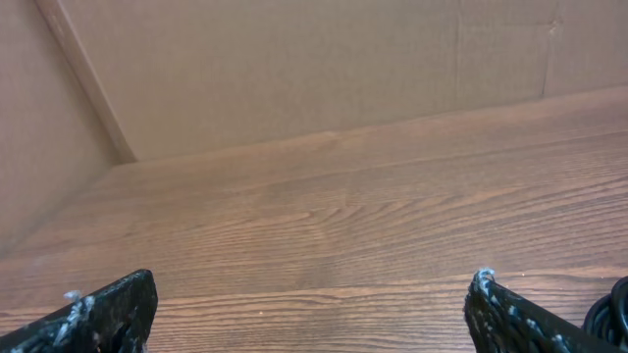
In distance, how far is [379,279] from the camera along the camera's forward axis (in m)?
0.30

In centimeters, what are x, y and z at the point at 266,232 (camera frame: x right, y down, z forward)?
(-6.0, 6.8, 39.3)

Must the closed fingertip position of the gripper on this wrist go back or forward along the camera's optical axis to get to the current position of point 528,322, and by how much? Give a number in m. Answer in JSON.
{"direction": "back", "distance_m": 0.026}

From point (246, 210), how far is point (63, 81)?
50.0 centimetres

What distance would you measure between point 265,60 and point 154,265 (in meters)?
0.38

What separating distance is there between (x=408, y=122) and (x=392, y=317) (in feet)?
1.32

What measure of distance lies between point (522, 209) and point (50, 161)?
2.462 ft

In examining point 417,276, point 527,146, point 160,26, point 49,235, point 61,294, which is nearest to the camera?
point 417,276

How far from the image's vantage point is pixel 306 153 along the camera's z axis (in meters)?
0.56

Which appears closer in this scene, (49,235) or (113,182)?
(49,235)

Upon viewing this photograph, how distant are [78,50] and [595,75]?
3.029ft

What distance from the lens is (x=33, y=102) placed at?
22.22 inches

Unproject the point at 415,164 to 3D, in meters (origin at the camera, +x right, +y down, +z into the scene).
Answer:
(0.144, -0.019, 0.456)

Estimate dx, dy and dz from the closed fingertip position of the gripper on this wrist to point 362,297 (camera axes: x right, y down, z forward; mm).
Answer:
(43, 74, 189)

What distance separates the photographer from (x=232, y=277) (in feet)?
1.11

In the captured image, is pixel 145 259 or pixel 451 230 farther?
pixel 145 259

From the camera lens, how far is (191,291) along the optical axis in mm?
333

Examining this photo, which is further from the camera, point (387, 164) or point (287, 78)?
point (287, 78)

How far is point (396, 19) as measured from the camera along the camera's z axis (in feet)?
1.71

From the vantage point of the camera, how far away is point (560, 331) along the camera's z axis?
0.06 meters

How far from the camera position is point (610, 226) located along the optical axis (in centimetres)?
29.3

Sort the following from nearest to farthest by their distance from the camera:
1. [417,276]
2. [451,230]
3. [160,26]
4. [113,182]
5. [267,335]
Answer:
[267,335] < [417,276] < [451,230] < [160,26] < [113,182]

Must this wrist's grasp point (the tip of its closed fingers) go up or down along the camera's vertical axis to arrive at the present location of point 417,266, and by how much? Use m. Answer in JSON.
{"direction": "down", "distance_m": 0.051}

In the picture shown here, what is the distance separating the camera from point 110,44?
0.58 metres

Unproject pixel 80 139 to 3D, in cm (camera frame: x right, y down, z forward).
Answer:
(-48.2, -7.7, 64.9)

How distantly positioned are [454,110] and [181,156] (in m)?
0.56

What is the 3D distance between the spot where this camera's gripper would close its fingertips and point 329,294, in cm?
21.4
